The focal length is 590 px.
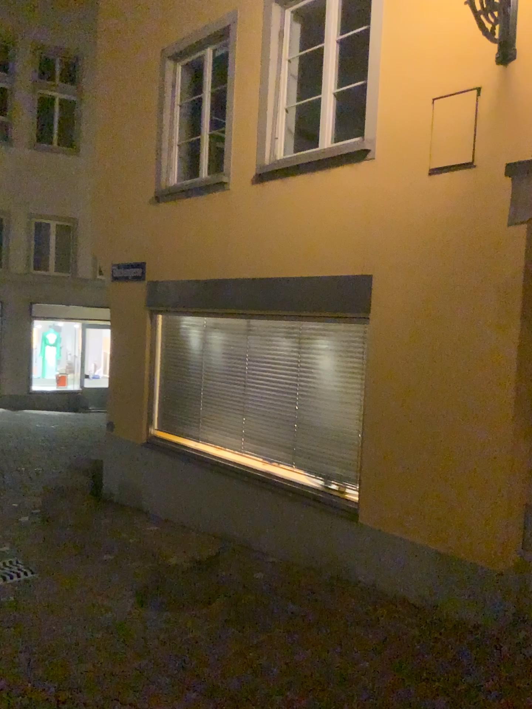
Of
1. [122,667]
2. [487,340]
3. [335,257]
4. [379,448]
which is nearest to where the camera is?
[122,667]

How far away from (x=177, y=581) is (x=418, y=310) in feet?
8.49

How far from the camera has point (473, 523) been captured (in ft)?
12.3

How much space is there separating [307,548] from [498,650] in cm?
171

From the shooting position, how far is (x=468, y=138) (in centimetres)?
378

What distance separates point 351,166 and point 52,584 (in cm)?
387

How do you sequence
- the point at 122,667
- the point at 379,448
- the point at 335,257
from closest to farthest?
the point at 122,667
the point at 379,448
the point at 335,257

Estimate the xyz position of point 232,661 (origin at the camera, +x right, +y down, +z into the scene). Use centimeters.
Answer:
(-18, 177, 331)

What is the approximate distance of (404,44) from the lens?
415cm

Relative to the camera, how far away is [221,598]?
4137mm

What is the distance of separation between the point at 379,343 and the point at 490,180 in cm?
132

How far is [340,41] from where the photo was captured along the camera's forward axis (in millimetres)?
4691

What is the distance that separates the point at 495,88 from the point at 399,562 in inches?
125

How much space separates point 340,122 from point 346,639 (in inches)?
146

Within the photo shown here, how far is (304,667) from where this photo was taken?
323cm

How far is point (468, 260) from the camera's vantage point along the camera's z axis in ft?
12.4

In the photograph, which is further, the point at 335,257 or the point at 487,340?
the point at 335,257

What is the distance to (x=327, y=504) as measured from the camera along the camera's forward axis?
473 centimetres

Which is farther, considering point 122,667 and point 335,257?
point 335,257

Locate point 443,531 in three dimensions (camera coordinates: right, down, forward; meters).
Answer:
(1.18, 1.22, 3.90)

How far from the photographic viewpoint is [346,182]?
4.55 metres

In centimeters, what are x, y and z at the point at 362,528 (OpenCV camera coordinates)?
(73, 135, 437)
